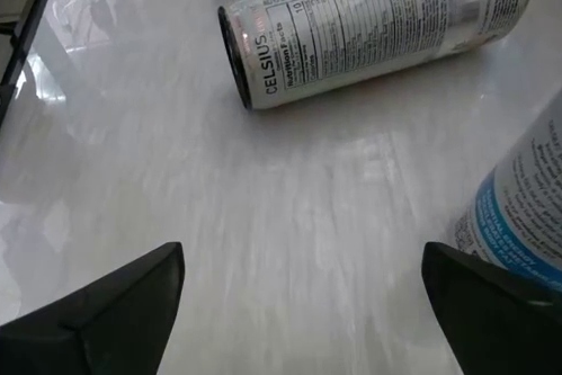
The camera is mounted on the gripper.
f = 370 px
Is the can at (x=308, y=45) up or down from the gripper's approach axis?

up

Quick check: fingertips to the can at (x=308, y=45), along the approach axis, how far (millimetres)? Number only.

93

